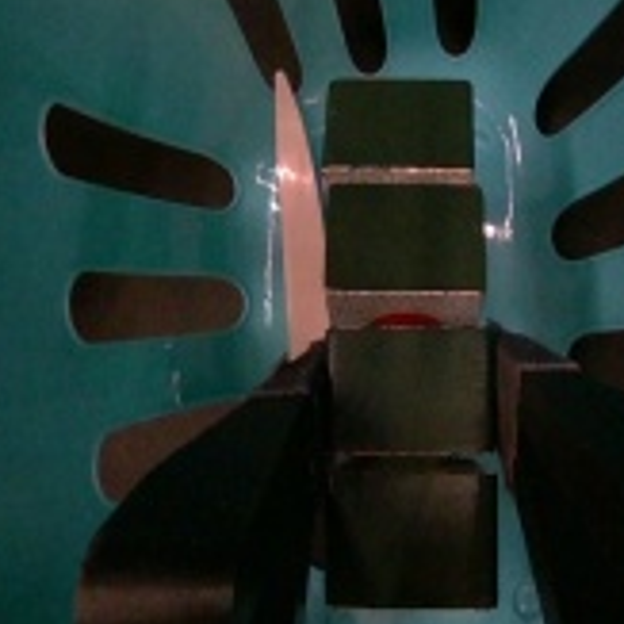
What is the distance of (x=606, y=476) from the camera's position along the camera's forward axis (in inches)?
3.12

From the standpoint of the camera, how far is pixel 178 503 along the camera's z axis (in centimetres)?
8.4

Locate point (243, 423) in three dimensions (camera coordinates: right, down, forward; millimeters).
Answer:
(-11, 14, 104)

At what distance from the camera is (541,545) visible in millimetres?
110

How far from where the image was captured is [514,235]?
0.201 m

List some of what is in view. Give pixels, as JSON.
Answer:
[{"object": "green sushi roll", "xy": [403, 342]}, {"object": "turquoise basket", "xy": [116, 36]}]

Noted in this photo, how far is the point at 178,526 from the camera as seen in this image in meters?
0.079

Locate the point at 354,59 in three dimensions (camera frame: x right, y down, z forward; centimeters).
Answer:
(1.5, -6.6, 20.8)

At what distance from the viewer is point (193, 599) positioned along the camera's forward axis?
73mm

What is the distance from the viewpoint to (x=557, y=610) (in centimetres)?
10.4

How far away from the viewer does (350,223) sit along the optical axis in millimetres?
130
